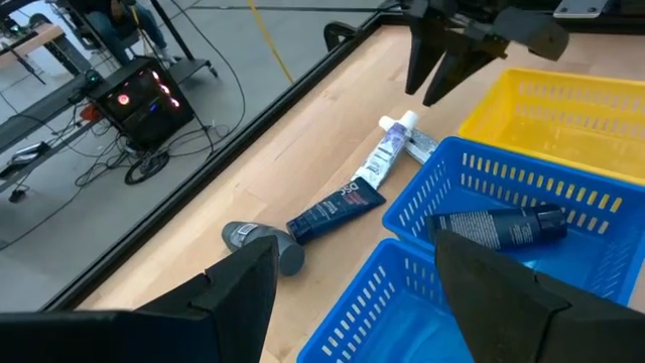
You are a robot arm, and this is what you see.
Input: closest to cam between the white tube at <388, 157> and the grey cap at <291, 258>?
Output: The grey cap is closer to the camera.
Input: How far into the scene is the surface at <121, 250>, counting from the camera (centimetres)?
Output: It's 40.7 cm away.
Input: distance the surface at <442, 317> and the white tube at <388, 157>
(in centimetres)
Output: Somewhere around 17.1 cm.
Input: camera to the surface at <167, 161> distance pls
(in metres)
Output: 2.211 m, roughly.
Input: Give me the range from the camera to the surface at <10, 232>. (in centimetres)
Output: 226.3 cm, roughly.
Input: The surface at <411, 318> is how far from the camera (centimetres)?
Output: 26.0 cm.
